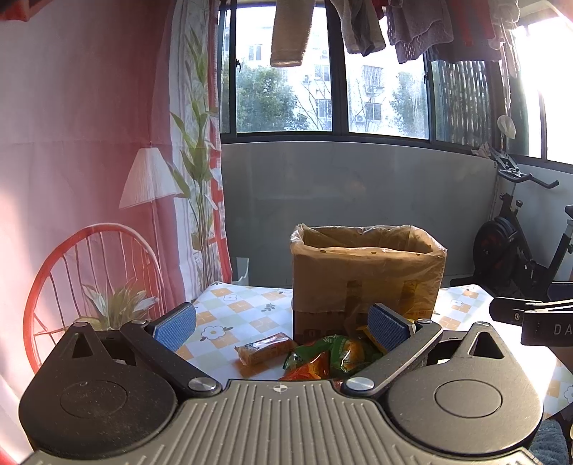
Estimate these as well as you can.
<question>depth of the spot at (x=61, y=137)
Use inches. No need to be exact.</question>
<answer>It's roughly 11 inches from the lens.</answer>
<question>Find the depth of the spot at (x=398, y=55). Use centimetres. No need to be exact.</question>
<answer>The camera is 123 centimetres from the spot at (x=398, y=55).</answer>
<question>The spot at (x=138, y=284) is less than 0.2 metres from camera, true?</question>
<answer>no</answer>
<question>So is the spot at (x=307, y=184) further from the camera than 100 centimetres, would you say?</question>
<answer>yes</answer>
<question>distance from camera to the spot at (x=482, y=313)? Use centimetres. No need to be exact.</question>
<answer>Depth: 59 centimetres.</answer>
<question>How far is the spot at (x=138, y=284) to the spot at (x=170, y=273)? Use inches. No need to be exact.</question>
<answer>That's roughly 6 inches.</answer>
